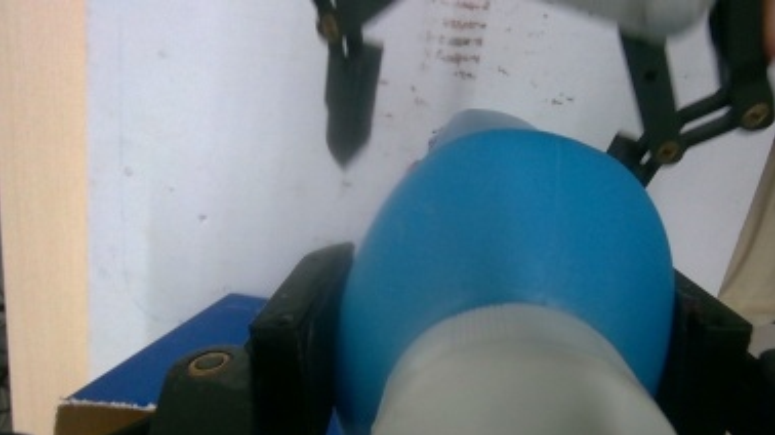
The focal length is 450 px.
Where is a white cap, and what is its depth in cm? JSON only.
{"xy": [517, 411], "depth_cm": 4.8}
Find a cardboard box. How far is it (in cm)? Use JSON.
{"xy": [117, 399], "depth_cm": 21.6}
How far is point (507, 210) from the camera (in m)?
0.07
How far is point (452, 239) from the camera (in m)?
0.07
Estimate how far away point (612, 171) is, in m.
0.08
